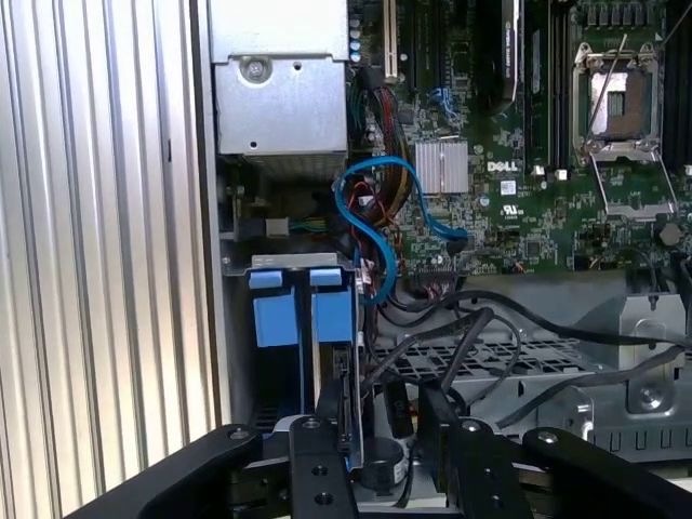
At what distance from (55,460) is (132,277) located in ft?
0.570

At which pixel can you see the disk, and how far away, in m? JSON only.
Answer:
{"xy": [292, 316], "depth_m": 0.225}

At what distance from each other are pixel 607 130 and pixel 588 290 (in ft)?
0.465

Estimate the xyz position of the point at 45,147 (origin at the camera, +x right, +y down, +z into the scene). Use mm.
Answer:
(-245, -96, 347)

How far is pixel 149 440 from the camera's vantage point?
373mm

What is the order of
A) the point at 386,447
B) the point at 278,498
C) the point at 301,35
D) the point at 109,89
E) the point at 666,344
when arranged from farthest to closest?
the point at 109,89
the point at 666,344
the point at 386,447
the point at 301,35
the point at 278,498

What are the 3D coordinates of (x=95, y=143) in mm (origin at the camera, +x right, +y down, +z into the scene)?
(-207, -101, 352)

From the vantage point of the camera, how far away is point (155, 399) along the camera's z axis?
0.371m

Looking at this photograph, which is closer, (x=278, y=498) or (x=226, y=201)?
(x=278, y=498)

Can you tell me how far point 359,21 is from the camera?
33.9 cm

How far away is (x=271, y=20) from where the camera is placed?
202 millimetres

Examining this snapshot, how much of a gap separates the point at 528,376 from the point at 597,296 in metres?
0.148

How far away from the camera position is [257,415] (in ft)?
0.981

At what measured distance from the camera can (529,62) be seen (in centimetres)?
34.4

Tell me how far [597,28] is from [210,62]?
33.2 centimetres

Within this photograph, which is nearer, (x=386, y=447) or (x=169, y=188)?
(x=386, y=447)

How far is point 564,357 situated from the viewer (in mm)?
330

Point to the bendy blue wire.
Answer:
(378, 162)

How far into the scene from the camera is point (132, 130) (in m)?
0.355
